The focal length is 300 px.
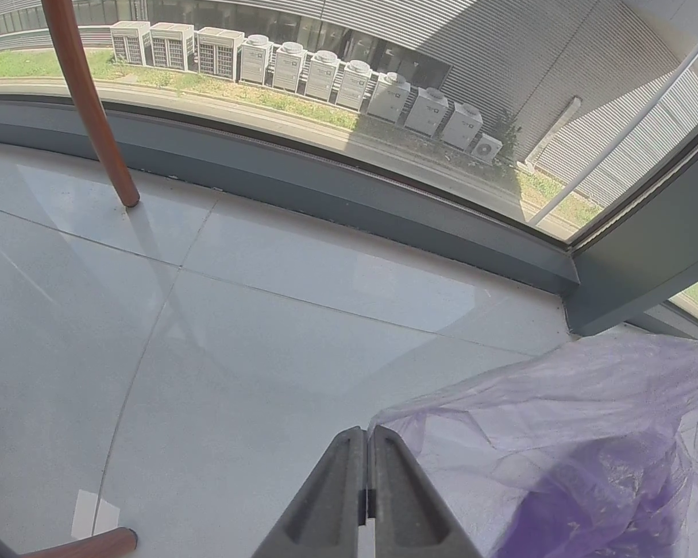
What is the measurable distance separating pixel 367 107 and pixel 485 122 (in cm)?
16.6

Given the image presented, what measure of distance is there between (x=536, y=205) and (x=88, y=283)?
67.1 centimetres

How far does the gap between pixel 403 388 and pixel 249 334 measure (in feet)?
0.630

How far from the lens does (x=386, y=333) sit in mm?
374

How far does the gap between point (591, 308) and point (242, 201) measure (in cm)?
59.3

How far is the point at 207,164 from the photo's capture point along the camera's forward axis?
15.01 inches

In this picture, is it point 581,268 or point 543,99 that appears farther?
point 581,268

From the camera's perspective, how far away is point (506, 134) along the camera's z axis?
365mm

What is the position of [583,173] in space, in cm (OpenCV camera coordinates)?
(36.7, -16.7, 37.5)

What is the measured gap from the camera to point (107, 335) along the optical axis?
28.3 cm

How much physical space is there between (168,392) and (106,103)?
19.32 inches

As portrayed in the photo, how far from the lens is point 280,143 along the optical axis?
429mm

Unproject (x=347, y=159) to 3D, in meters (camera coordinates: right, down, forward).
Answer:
(-0.003, -0.182, 0.439)

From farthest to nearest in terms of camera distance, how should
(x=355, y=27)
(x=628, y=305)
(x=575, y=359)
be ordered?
1. (x=575, y=359)
2. (x=628, y=305)
3. (x=355, y=27)

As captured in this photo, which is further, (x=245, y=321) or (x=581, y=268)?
(x=581, y=268)

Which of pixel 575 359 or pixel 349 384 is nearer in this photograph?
pixel 349 384

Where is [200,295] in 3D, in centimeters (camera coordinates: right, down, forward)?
(-17.7, 1.9, 33.5)

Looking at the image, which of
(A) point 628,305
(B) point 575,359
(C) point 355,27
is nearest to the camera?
(C) point 355,27

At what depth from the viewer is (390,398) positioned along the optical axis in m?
0.334

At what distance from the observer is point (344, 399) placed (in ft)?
1.053

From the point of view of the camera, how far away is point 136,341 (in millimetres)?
290

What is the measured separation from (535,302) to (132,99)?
778 mm

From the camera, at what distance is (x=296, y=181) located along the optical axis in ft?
1.298
